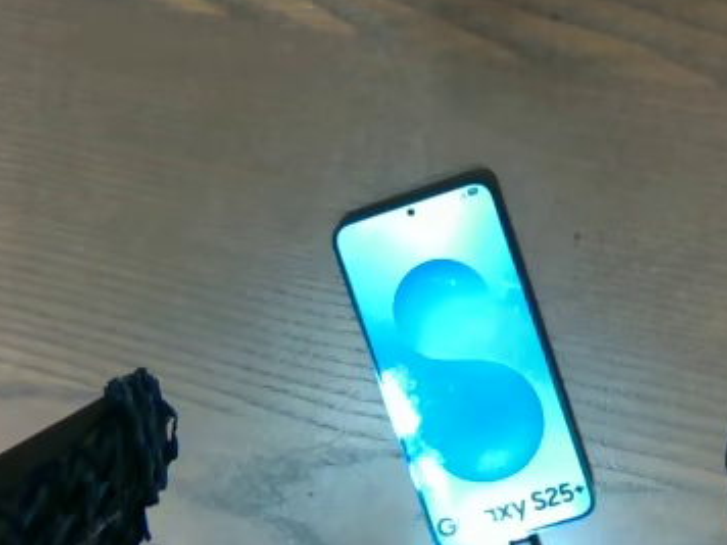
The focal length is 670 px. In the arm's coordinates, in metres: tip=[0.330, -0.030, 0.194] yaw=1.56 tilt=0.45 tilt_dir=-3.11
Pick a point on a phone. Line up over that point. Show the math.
Phone: at (435, 278)
Going straight down, the gripper lands at: (455, 269)
Error right in the image ≈ -0.008 m
Error up in the image ≈ -0.004 m
Image right, in the arm's axes = (cos(yaw), sin(yaw)) = (cos(1.56), sin(1.56)) = (0.011, 1.000)
Image up, in the arm's axes = (-sin(yaw), cos(yaw)) = (-1.000, 0.011)
Move = error right · image right + error up · image up = -0.008 · (0.011, 1.000) + (-0.004) · (-1.000, 0.011) = (0.004, -0.008) m
New position = tip + move = (0.330, -0.030) + (0.004, -0.008) = (0.334, -0.038) m
Distance to move = √(0.004² + (-0.008)²) = 0.009 m
Lined up before the move (within 0.02 m)? 0.009 < 0.02, so yes
